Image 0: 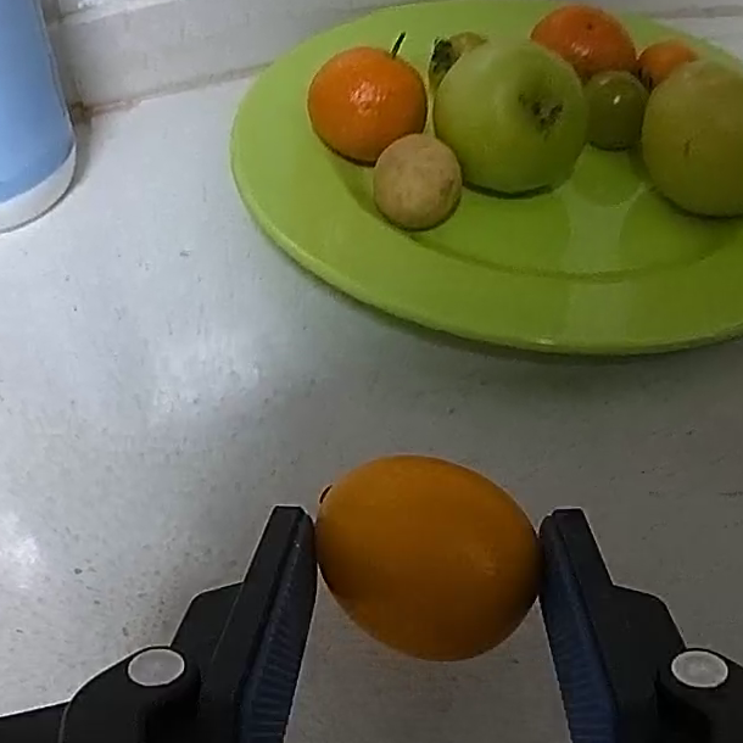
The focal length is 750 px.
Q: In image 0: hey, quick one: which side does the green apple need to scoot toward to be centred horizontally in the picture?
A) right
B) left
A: B
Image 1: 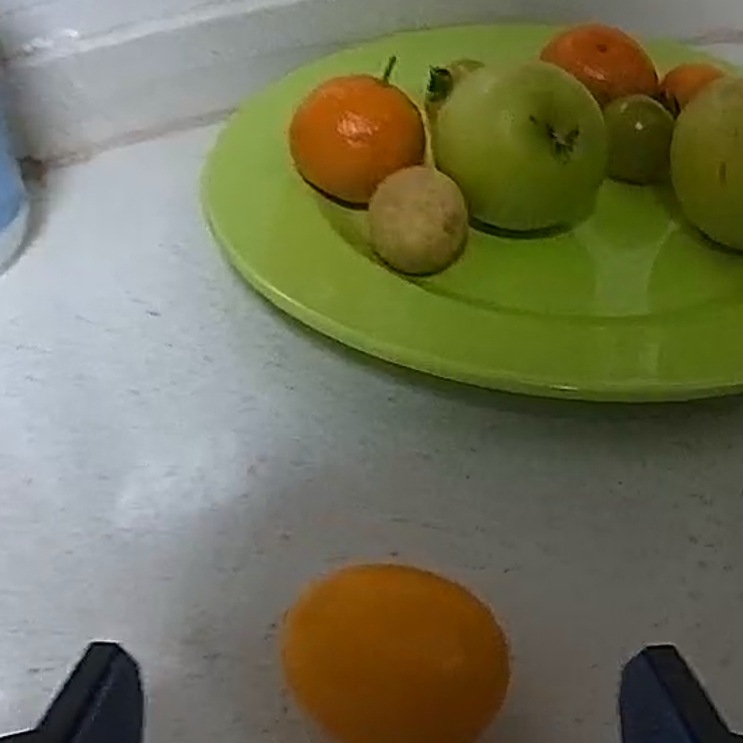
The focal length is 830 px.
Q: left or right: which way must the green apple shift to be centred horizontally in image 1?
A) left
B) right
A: A
